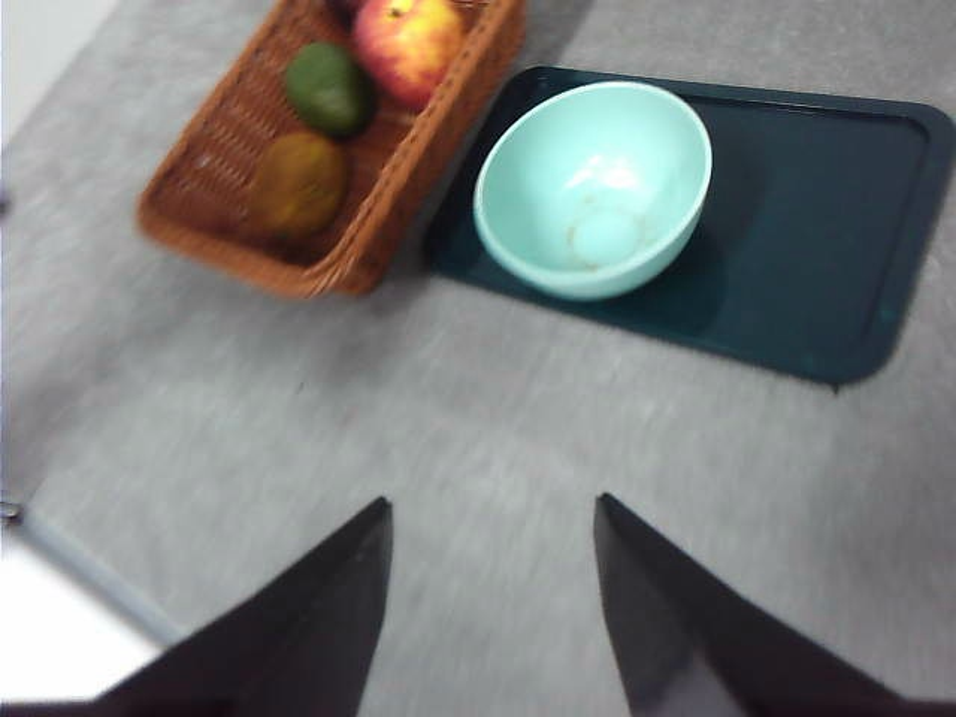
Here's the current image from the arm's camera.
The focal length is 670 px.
Ranked by vertical place in the image, with rank 1 nearest the top edge, which of the red-yellow apple or the golden oval fruit has the higher-numbered rank?
1) the red-yellow apple 2) the golden oval fruit
Answer: 2)
Would the golden oval fruit be in the half of this photo touching the neighbouring image if the neighbour went on the left?
1) yes 2) no
Answer: 1)
If a hand at the photo's centre reaches for the golden oval fruit, does it go right or left?
1) left 2) right
Answer: 1)
